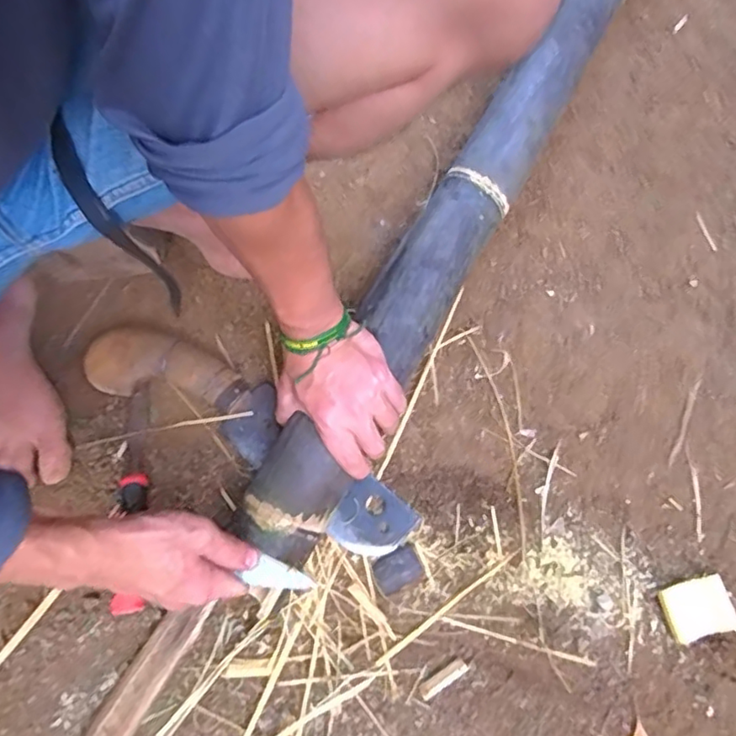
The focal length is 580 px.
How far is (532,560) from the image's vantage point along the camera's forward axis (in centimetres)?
57.7

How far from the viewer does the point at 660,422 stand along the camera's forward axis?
594 millimetres

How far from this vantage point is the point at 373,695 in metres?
0.561

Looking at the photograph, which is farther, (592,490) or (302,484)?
(592,490)

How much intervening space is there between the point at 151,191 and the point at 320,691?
0.449 m

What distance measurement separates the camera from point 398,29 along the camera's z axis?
276 mm

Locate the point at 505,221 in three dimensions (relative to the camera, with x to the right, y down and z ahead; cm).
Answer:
(16.3, -17.5, 66.5)

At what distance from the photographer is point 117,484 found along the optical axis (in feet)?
2.049

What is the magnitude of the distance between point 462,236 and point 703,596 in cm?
40.7

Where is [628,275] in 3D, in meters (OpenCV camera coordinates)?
(0.299, -0.107, 0.640)

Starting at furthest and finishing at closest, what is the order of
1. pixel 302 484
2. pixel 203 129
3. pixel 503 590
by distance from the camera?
pixel 503 590
pixel 302 484
pixel 203 129

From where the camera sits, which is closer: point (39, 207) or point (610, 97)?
point (39, 207)

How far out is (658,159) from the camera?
668mm

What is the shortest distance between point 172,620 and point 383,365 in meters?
0.300

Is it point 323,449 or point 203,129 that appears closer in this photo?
point 203,129

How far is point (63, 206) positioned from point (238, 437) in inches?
10.95

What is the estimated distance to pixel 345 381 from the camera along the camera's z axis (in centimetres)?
51.6

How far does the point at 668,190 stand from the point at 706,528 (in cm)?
37.9

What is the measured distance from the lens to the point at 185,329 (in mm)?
674

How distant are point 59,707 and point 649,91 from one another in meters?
0.912

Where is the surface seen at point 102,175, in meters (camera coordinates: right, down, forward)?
(-0.190, -0.140, 0.415)

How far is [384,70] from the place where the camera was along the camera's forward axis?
29.6 centimetres

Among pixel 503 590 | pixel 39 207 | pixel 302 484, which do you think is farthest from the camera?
pixel 503 590
